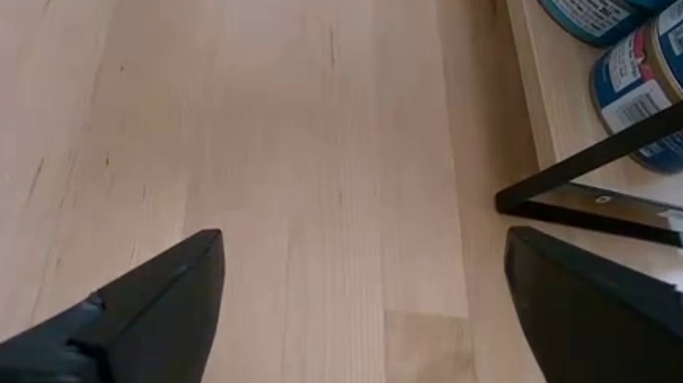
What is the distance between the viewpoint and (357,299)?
0.231m

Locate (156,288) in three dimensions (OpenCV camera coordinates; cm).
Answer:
(-2.8, 1.5, 7.7)

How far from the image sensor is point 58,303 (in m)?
0.181

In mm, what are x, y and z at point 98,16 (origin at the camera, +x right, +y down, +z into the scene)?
(-113, -81, 228)

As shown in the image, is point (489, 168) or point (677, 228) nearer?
point (489, 168)

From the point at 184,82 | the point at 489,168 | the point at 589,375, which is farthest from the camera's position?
the point at 489,168

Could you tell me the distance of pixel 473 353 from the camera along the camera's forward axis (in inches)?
9.69

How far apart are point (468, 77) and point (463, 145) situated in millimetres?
51

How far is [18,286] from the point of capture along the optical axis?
0.177 m

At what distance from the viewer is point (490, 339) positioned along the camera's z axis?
0.253 metres

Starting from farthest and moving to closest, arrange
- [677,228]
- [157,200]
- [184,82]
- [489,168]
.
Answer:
[677,228] > [489,168] > [184,82] > [157,200]

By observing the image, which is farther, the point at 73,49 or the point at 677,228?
the point at 677,228

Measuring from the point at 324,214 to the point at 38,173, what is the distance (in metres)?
0.121

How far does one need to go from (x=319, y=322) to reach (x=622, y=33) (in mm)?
231

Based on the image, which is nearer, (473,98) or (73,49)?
(73,49)

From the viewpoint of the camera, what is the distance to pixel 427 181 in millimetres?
273

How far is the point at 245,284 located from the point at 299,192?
0.050m

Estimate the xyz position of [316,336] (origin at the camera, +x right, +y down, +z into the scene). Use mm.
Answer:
(-11, 60, 217)

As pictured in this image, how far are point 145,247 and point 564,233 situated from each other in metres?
0.229

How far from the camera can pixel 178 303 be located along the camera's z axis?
0.081 metres

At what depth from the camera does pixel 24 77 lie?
0.204 m

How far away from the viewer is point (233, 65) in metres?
0.249

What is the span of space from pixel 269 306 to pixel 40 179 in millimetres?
103
